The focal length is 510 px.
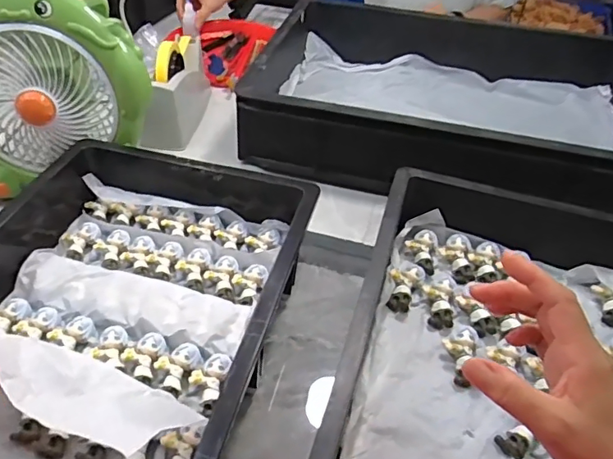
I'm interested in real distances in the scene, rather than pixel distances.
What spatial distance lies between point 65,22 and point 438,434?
56.3 centimetres

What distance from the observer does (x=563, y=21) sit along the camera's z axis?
61.47 inches

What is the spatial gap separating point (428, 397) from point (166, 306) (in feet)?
0.894

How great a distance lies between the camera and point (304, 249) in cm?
65.3

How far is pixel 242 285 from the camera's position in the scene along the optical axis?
21.95 inches

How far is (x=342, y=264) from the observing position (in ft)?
2.104

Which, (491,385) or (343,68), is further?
(343,68)

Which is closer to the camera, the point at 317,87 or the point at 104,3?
the point at 104,3

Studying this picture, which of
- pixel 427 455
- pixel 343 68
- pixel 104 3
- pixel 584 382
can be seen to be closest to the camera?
pixel 584 382

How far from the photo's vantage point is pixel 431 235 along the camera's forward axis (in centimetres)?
62.7

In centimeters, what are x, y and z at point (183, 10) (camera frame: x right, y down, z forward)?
(-23.7, -41.3, 97.7)

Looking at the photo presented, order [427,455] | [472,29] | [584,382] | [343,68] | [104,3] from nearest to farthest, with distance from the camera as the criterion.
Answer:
[584,382]
[427,455]
[104,3]
[472,29]
[343,68]

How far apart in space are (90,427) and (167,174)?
37.2 cm

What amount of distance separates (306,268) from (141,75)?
0.298 metres

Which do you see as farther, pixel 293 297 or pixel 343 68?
pixel 343 68

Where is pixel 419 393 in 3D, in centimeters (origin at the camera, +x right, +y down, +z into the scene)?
(10.7, 15.9, 49.1)

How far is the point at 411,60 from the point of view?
36.59 inches

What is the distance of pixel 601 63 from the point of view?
0.858m

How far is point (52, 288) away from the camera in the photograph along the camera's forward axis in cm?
51.0

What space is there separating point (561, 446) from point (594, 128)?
0.643 metres

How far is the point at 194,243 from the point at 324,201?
0.205 metres

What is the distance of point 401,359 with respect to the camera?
1.696 feet

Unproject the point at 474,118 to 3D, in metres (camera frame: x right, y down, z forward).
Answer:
(0.270, -0.179, 0.866)
